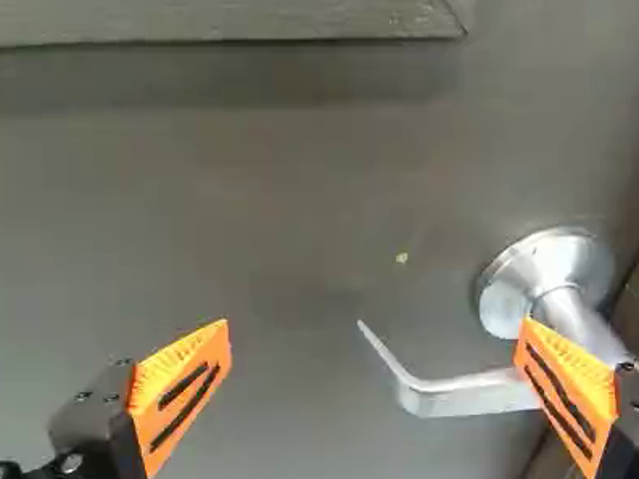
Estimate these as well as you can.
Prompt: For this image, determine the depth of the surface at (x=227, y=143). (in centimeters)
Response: ~17.0 centimeters.

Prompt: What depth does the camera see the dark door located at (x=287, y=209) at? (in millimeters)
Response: ~189 millimeters.

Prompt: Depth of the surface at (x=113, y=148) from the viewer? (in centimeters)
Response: ~17.0 centimeters.

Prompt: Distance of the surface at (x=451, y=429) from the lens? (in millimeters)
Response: ~311 millimeters.

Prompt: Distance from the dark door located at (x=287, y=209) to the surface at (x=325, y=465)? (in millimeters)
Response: ~248 millimeters.

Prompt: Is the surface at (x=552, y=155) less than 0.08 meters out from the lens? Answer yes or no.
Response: No.

